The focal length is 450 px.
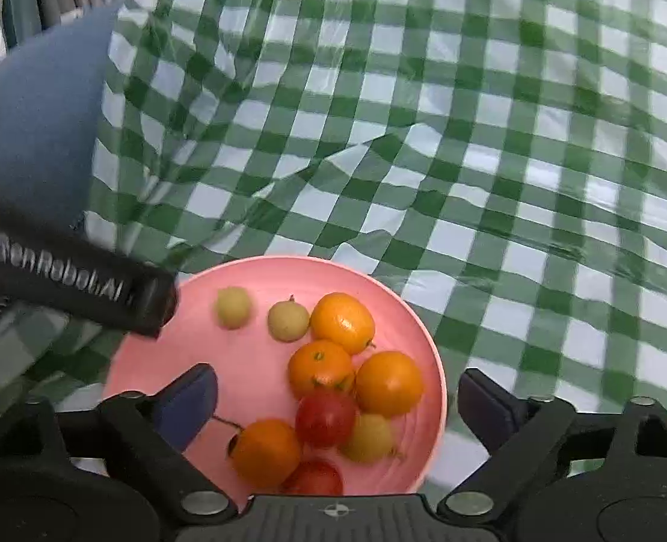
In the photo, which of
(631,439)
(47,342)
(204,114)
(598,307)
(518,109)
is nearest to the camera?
(631,439)

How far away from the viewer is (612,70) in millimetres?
349

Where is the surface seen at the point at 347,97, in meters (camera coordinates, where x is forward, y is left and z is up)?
(0.444, -0.015, 0.180)

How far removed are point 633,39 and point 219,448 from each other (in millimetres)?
516

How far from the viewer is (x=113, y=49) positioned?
0.33 meters

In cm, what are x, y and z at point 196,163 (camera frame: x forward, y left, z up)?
(40.9, 13.2, 10.3)

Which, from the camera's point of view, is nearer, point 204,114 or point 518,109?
point 518,109

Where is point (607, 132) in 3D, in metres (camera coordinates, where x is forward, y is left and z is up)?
(0.360, -0.263, 0.133)

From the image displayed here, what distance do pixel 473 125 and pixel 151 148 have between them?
31.0 cm

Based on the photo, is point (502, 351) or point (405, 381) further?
point (502, 351)

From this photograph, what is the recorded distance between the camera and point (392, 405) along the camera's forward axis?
23.4cm

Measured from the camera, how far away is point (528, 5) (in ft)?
1.21

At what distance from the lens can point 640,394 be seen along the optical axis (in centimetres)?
24.4

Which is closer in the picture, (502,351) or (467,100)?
(502,351)

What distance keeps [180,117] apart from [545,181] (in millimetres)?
356

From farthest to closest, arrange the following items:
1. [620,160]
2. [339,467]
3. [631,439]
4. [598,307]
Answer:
[620,160] → [598,307] → [339,467] → [631,439]

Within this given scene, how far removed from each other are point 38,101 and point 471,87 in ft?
1.32

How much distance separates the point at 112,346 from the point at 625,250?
1.346 feet

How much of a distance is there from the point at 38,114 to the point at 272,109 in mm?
237

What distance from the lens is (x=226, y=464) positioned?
0.23 metres

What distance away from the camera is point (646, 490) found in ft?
0.16

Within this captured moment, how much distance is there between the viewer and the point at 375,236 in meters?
0.35

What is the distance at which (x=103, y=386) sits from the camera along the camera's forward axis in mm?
261
